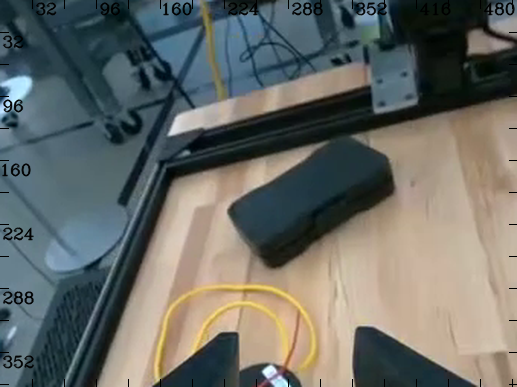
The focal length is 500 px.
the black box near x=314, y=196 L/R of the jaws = right
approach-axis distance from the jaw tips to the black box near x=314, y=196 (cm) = 38.7
